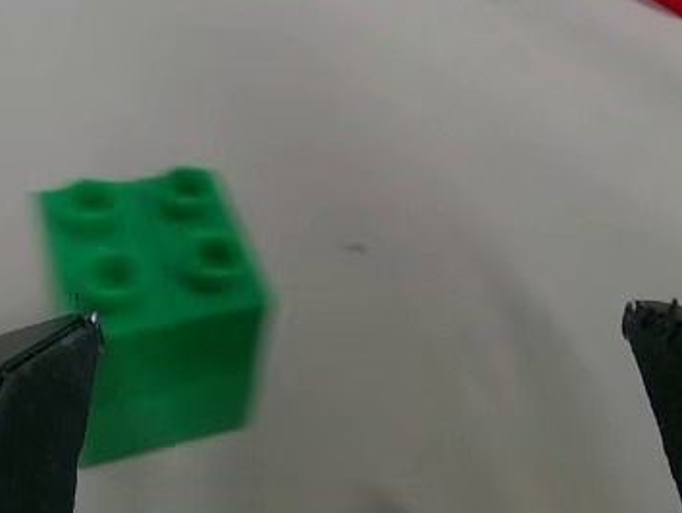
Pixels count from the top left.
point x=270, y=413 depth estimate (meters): 0.14
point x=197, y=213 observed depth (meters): 0.13
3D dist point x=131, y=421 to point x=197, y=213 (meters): 0.04
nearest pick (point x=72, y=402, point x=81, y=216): point x=72, y=402
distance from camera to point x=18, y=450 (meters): 0.07
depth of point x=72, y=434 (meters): 0.09
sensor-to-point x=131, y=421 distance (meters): 0.13
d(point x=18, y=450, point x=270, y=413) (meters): 0.08
